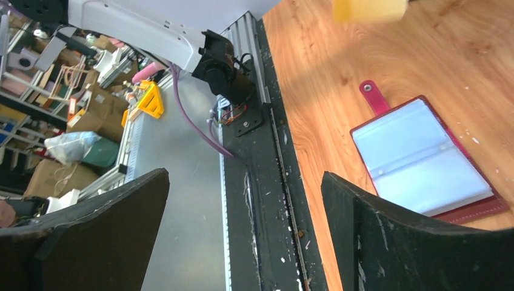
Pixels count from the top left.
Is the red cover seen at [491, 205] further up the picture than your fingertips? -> no
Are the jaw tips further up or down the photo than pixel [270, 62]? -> down
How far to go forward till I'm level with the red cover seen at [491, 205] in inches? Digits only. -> 1.3
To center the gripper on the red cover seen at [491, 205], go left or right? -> right
